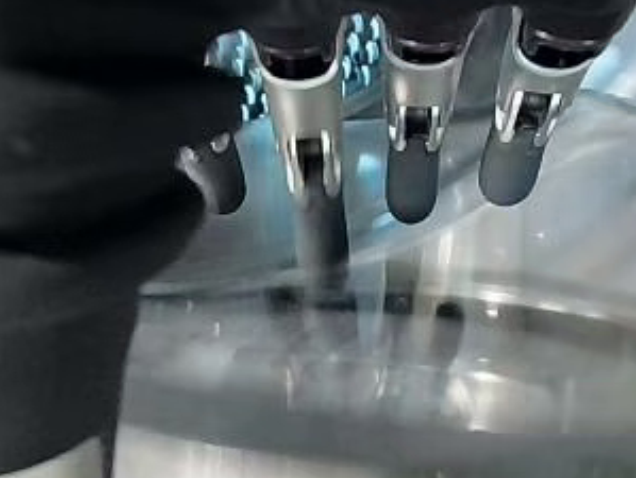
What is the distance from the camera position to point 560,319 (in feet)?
0.465

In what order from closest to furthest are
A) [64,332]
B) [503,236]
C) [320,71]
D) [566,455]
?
[64,332] → [566,455] → [320,71] → [503,236]

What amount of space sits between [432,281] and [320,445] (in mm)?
64

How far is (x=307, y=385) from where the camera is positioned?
0.120 m

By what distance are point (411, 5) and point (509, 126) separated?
6.5cm

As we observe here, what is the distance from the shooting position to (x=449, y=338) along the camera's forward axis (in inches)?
5.26

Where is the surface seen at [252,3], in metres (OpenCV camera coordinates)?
(-0.006, -0.021, 0.067)

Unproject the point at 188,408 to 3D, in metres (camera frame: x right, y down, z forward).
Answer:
(-0.023, 0.030, 0.118)

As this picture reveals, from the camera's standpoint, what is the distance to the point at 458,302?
15.1cm

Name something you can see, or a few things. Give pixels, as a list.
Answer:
- glass bowl [560, 334]

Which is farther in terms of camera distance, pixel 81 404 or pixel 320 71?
pixel 320 71

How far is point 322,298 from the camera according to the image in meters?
0.143

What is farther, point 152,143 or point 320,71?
point 320,71

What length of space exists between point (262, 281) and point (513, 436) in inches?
2.54

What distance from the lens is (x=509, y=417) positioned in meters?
0.110

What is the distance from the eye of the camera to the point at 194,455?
0.120m

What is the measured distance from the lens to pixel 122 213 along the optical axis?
55 mm

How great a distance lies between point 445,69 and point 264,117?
51mm
